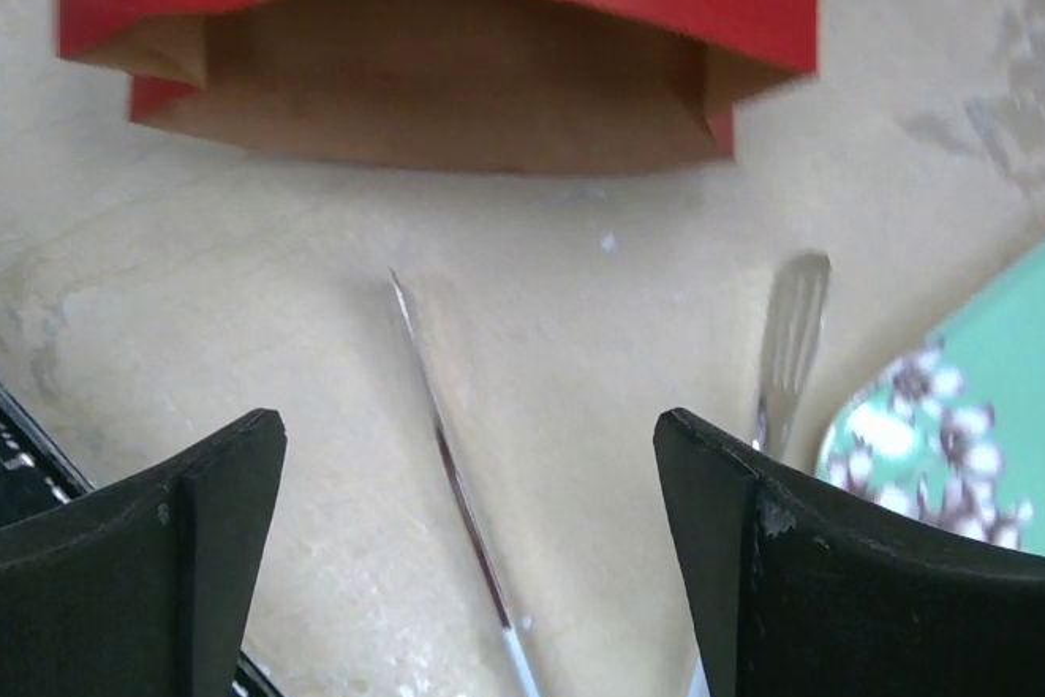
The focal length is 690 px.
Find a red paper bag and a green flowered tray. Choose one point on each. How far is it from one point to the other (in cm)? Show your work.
Red paper bag: pixel (451, 65), depth ≈ 28.5 cm
Green flowered tray: pixel (982, 440), depth ≈ 29.0 cm
Gap in the image plane ≈ 27.7 cm
Depth gap = 29.0 - 28.5 = 0.5 cm
Total distance = √(gap in the image plane² + depth gap²) = √(27.7² + 0.5²) = 27.7 cm
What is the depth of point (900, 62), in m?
0.29
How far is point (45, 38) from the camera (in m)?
0.28
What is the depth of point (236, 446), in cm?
11.9
